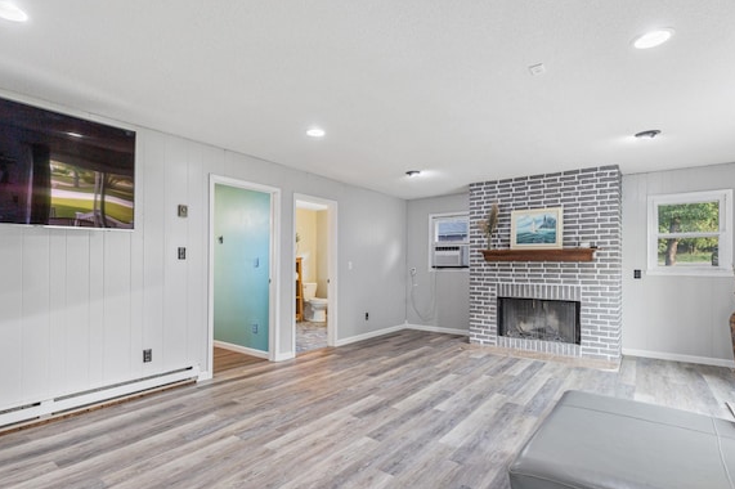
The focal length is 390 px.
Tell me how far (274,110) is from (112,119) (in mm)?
1449

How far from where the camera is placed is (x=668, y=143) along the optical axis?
3939 mm

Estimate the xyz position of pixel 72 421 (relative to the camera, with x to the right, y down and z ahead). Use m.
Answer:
(-2.23, 1.34, 2.94)

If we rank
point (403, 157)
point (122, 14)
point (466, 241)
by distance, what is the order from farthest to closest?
point (466, 241) > point (403, 157) > point (122, 14)

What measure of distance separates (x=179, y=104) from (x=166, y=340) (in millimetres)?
2126

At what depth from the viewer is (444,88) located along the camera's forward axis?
2.73 metres

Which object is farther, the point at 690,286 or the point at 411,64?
the point at 690,286

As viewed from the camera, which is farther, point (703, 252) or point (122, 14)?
point (703, 252)

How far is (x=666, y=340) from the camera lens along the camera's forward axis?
4943 mm

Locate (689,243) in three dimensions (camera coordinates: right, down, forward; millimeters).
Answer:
(4026, -6, 4885)

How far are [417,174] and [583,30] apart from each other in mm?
3251

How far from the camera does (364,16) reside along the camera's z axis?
1.96 metres

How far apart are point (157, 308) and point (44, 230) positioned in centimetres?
108

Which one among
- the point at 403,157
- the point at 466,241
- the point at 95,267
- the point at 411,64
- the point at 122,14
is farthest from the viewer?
the point at 466,241

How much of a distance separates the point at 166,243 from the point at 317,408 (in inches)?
81.9

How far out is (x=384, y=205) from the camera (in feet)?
21.9

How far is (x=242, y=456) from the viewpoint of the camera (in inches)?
94.2

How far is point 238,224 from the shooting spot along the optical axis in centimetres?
529

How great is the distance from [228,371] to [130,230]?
1812 millimetres

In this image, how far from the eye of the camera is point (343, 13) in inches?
76.4

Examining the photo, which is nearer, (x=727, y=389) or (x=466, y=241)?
(x=727, y=389)

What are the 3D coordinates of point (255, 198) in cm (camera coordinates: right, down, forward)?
(-147, -60, 513)

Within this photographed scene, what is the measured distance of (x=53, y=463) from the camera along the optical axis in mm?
2297
